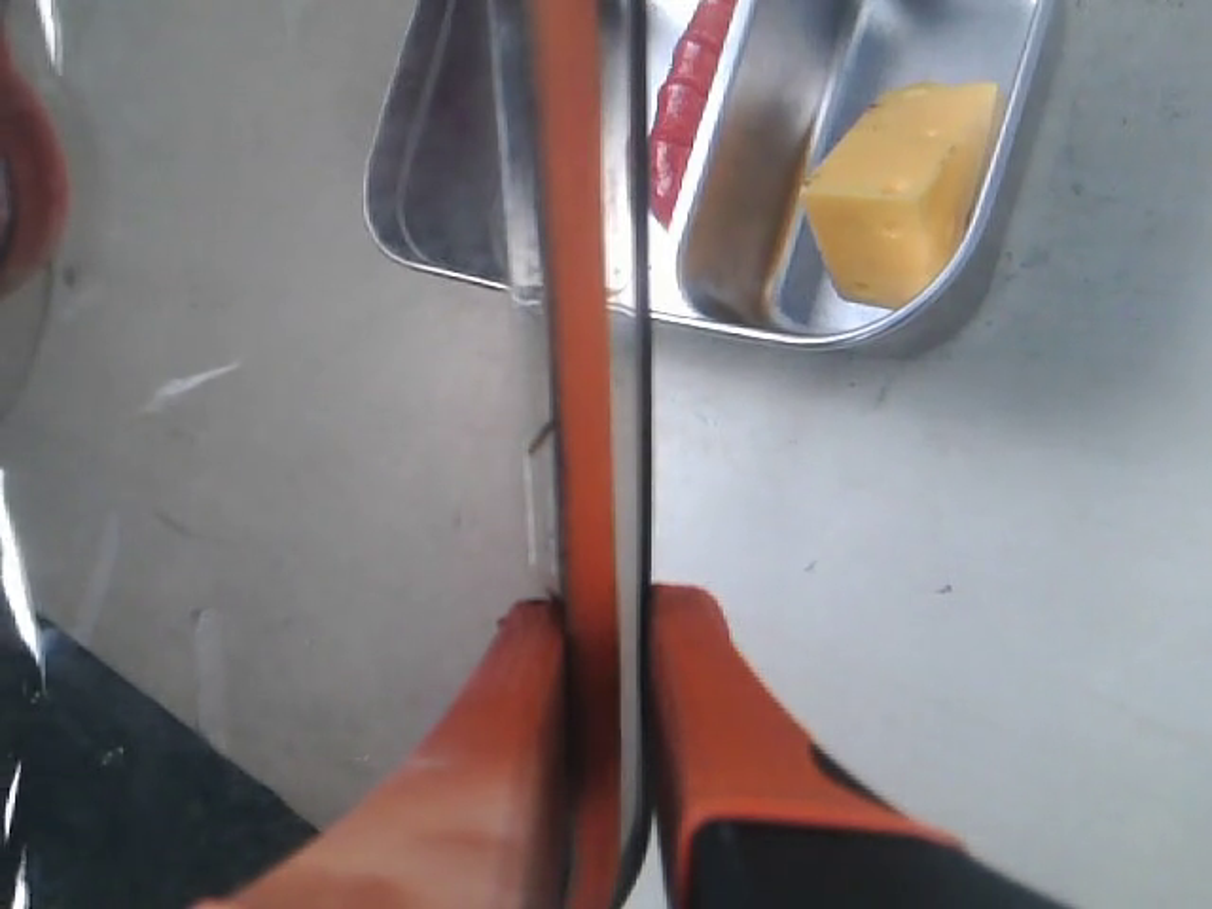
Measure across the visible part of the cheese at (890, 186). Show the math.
True size: about 6.7 cm
Edge pixels: (853, 299), (925, 84)
Size in the image = sqrt((925 - 853)^2 + (299 - 84)^2) = 227 px
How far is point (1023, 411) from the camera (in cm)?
26.2
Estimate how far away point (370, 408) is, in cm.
41.3
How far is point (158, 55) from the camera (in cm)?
58.7
